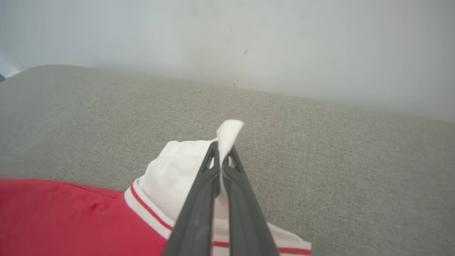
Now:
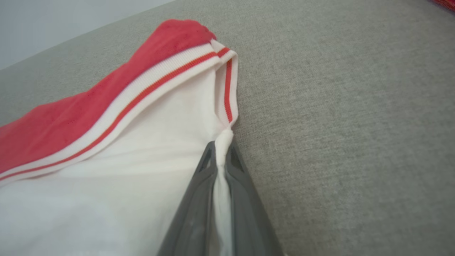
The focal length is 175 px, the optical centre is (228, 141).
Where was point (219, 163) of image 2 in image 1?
moved
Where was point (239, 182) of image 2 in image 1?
on the gripper
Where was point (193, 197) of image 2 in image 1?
on the gripper
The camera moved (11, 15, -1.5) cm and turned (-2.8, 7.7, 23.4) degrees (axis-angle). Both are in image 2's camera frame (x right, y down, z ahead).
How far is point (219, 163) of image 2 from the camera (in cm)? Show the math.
Match in image 1: it moved, so can't triangulate
Estimated depth ≈ 8.4 cm
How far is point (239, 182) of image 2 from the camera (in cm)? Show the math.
Match in image 1: it moves with the camera, so can't triangulate
Estimated depth ≈ 7.2 cm
